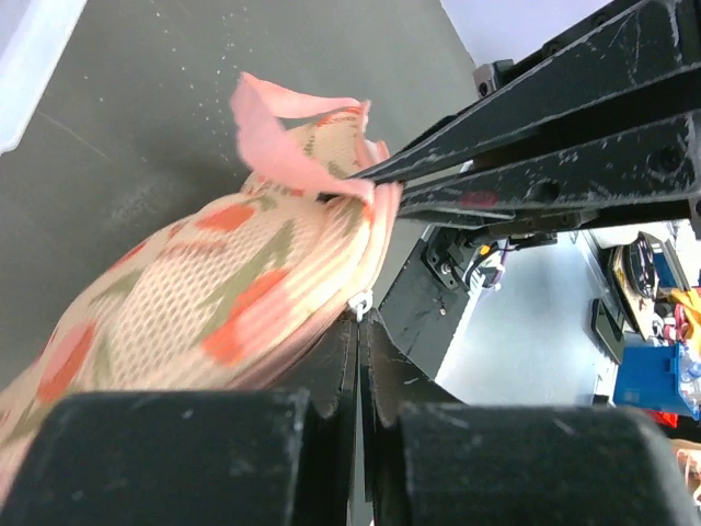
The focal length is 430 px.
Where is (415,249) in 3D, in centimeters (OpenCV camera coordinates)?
(7.1, -1.7, 50.8)

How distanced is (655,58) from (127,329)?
0.570 ft

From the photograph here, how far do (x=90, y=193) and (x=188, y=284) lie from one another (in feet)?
0.66

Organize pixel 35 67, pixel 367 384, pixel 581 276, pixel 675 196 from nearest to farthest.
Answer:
pixel 367 384, pixel 675 196, pixel 35 67, pixel 581 276

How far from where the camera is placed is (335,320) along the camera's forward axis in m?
0.13

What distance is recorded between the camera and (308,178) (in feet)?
0.52

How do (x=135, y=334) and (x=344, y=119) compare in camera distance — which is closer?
(x=135, y=334)

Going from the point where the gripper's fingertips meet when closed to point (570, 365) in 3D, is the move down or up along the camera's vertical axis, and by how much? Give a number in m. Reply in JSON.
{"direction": "down", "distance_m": 0.158}

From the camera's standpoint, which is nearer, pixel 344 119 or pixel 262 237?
pixel 262 237

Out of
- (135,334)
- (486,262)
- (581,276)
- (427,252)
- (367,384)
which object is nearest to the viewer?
(367,384)

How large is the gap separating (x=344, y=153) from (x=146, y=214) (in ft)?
0.63

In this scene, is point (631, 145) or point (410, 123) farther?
point (410, 123)

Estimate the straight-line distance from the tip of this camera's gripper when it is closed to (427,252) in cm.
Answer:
37.3

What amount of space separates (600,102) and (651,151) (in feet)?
0.07

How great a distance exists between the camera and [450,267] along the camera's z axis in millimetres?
530

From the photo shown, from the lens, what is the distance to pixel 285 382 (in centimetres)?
8.4

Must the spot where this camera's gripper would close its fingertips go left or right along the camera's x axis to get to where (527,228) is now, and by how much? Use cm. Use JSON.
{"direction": "right", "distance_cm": 7.2}

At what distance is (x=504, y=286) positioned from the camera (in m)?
0.63

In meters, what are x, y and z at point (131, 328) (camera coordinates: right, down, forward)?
(-0.073, 0.021, 0.139)

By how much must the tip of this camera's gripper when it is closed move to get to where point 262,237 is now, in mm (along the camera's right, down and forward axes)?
(-34, -29, 3)

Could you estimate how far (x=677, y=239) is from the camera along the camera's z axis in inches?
48.59

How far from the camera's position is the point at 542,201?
0.14 m

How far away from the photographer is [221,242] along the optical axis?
15.4cm

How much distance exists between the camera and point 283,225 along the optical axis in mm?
156

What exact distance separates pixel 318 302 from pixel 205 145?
271 mm

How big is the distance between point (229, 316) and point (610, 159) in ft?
0.40

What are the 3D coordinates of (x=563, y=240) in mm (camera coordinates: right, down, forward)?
(385, -43, 789)
